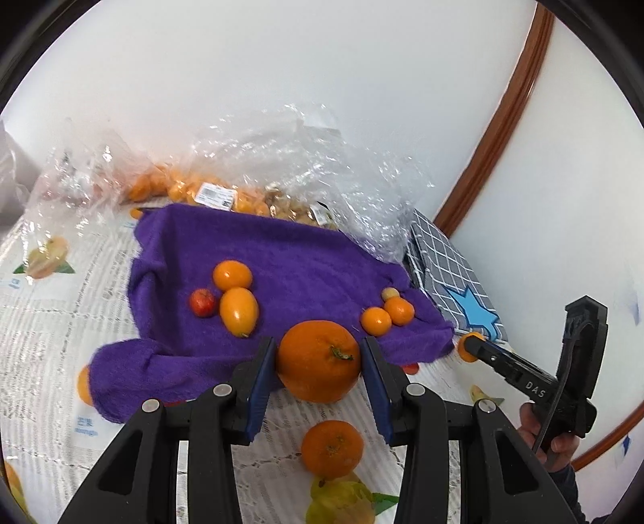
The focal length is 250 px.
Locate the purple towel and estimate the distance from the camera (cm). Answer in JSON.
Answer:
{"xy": [281, 258], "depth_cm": 31.5}

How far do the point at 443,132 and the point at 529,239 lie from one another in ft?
1.196

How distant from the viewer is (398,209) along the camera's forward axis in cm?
39.8

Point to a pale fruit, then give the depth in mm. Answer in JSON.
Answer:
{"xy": [389, 293], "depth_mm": 325}

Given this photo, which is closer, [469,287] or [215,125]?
[215,125]

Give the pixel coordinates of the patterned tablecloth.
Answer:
(48, 343)

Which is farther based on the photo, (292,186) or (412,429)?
(292,186)

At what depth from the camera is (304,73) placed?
32.9cm

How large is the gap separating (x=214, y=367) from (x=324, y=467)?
0.301ft

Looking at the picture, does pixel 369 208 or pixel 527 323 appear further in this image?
pixel 527 323

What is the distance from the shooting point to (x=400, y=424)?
66 mm

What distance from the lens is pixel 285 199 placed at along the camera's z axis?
0.394 m

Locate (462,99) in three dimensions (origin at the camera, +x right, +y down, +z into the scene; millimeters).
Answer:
(372, -469, 437)

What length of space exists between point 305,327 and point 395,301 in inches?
7.98

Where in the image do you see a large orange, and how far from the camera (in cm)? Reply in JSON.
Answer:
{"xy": [318, 360], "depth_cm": 10.4}

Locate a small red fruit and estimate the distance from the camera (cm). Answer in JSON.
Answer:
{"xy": [202, 302], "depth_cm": 18.4}

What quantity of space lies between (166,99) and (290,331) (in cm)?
43.2

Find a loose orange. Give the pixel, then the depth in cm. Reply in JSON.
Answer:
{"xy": [331, 448], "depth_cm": 12.6}

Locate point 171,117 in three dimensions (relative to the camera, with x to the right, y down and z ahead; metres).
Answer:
(-0.251, -0.273, 0.297)

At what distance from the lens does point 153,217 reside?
22.5 cm

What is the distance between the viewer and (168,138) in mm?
320

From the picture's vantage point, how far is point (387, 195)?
15.47 inches

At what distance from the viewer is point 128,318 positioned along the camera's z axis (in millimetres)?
156
